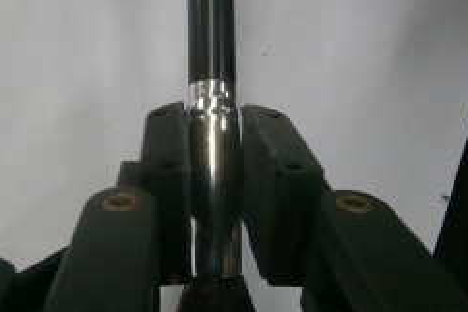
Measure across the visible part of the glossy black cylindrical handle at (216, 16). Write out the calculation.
Actual span: about 1.0 cm
Edges: (188, 16), (233, 16)
Span in the image = 233 - 188 = 45 px
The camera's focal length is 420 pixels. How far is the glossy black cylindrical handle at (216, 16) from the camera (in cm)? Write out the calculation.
Distance from the camera = focal length * actual span / span in the image = 420 * 1.0 / 45 = 9.3 cm
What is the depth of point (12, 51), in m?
0.153
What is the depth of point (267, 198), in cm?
8.4
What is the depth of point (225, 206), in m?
0.095
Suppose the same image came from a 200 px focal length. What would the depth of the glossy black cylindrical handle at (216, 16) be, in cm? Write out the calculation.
Distance from the camera = focal length * actual span / span in the image = 200 * 1.0 / 45 = 4.4 cm
